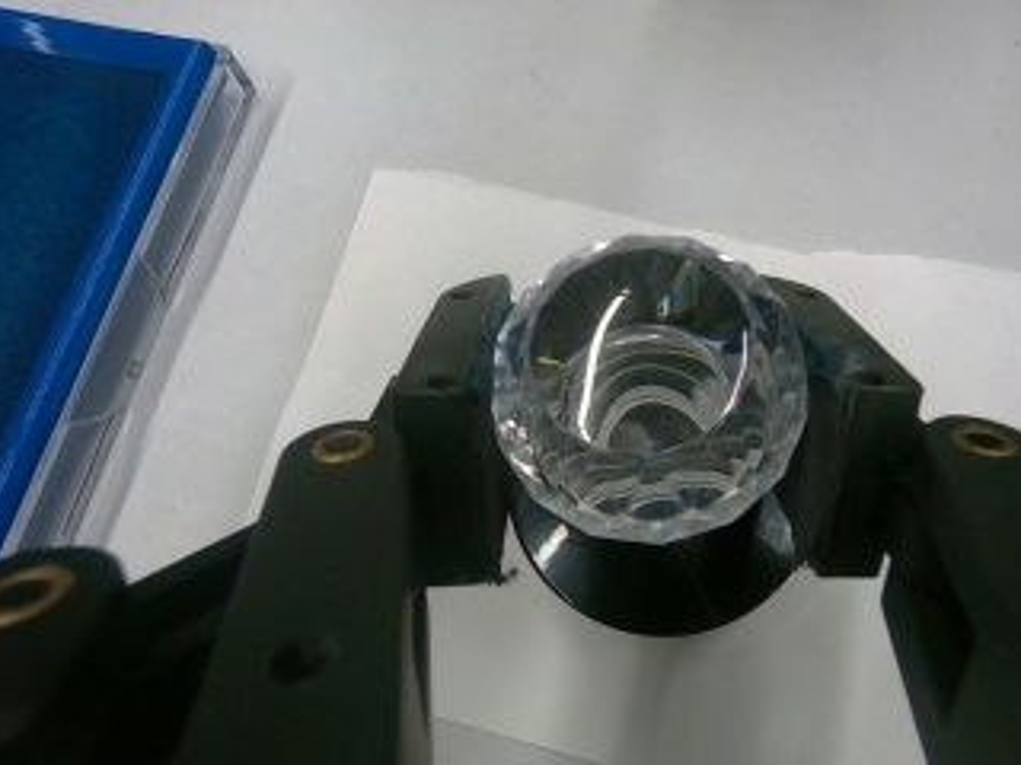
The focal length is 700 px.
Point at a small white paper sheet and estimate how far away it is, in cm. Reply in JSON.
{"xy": [773, 690], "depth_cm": 12.3}
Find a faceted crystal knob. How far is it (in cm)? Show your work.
Location: (646, 352)
Edges: (497, 380), (806, 401)
Span in pixels = sqrt((806 - 497)^2 + (401 - 380)^2) = 310 px
Physical span ≈ 4.1 cm
Distance = focal length * physical span / span in pixels = 700 * 4.1 / 310 = 9.3 cm
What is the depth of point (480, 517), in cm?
8.4
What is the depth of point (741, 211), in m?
0.15
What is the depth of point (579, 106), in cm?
15.8
